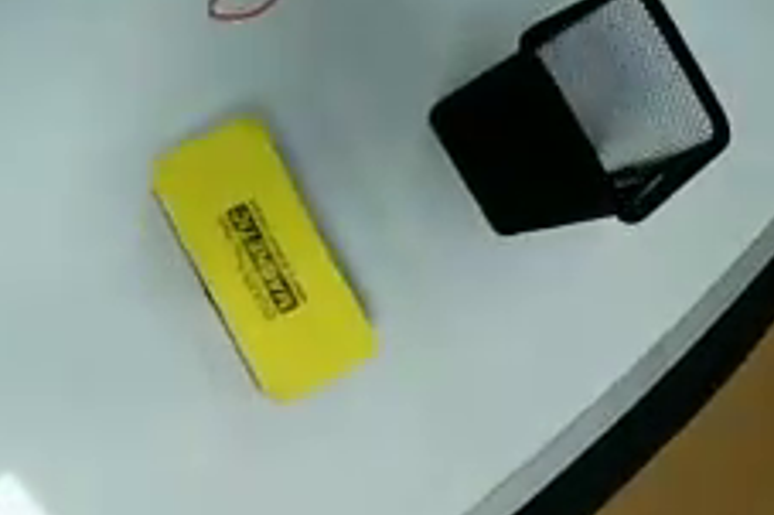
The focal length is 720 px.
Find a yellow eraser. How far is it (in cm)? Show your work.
Pixel: (226, 189)
Edge pixels: (196, 136), (327, 379)
Span in the image = sqrt((327 - 196)**2 + (379 - 136)**2) = 276 px
True span ~ 11.0 cm
Depth = focal length * true span / span in the image = 720 * 11.0 / 276 = 28.7 cm
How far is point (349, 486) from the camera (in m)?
0.308
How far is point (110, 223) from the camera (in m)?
0.293
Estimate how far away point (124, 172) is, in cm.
29.6
